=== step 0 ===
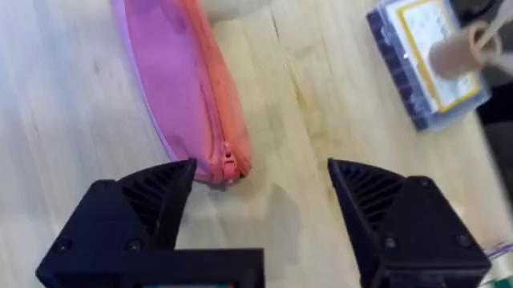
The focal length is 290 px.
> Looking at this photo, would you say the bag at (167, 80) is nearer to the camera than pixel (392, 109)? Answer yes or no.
yes
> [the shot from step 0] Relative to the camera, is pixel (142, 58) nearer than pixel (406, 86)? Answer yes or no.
yes
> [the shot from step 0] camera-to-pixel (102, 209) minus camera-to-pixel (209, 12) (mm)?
-216
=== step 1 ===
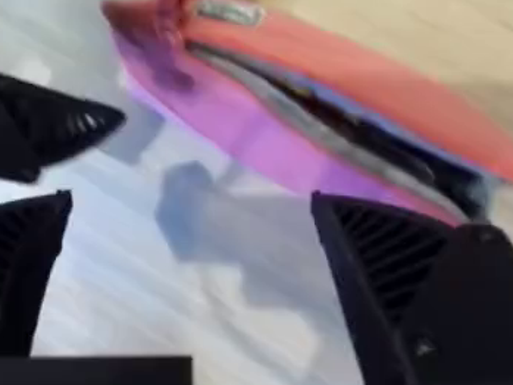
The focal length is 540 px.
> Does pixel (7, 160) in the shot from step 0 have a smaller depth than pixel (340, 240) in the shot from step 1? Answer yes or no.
no
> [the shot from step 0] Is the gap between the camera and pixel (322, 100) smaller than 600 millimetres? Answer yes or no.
yes
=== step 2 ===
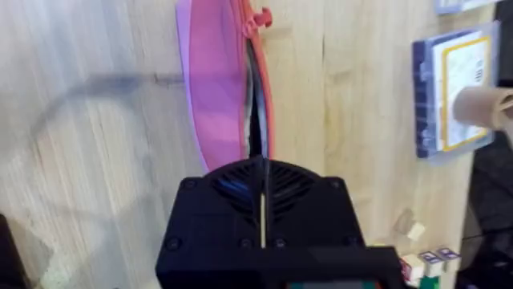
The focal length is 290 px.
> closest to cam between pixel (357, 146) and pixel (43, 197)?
pixel (43, 197)
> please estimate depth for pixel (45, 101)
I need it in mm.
290
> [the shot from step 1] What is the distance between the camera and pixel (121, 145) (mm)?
347
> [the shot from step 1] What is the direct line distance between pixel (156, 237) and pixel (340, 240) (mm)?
214
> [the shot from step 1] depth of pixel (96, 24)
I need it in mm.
335
